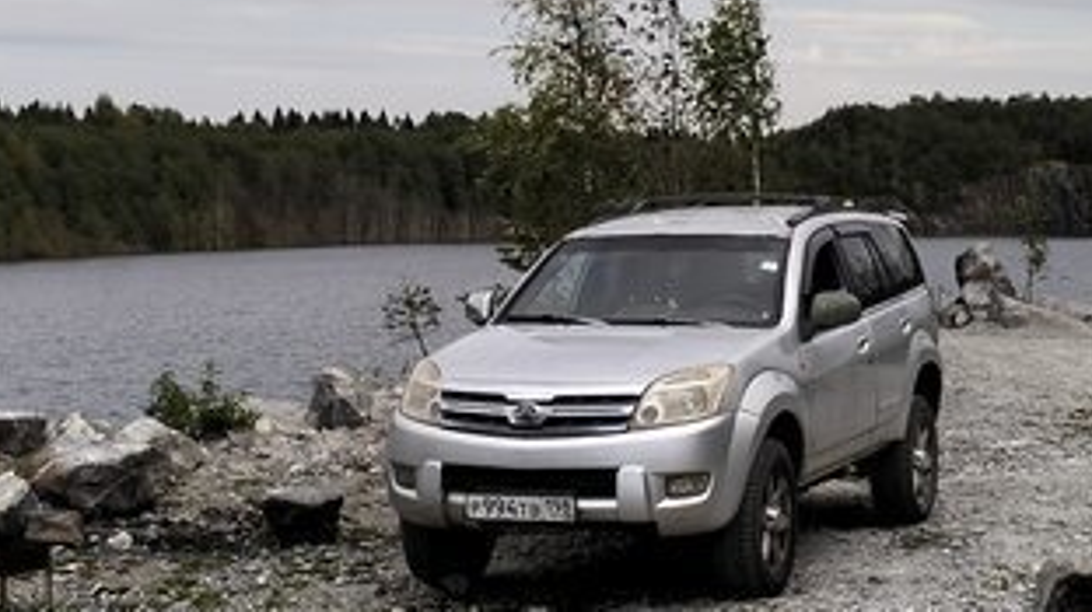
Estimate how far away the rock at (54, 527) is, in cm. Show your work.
Endpoints: (25, 525), (84, 527)
Real span ≈ 33.2 cm
Span in pixels = √((84 − 25)² + (527 − 525)²) = 59 px
Focal length ≈ 2120 px
Distance from the camera = focal length × real span / span in pixels = 2120 × 33.2 / 59 = 1192.9 cm
